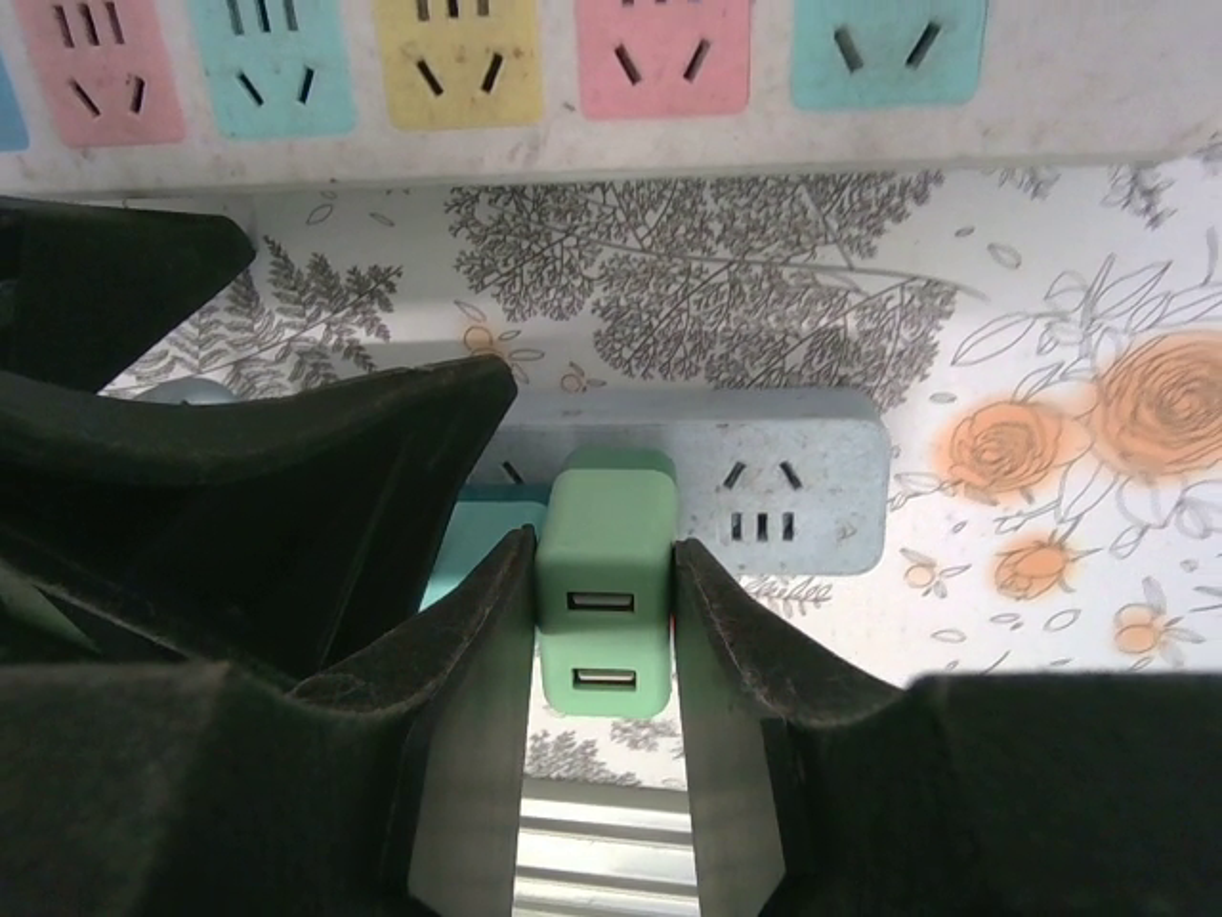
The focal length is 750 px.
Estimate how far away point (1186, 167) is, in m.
0.16
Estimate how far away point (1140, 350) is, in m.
0.18
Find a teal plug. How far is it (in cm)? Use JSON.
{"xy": [613, 514], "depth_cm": 14.6}
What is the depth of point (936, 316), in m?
0.19
